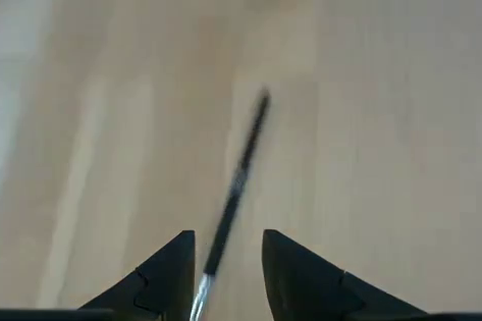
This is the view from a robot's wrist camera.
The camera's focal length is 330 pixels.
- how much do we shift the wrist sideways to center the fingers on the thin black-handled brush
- About 0.011 m right.
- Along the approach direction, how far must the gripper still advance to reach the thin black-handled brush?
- 0.076 m in the pointing direction.
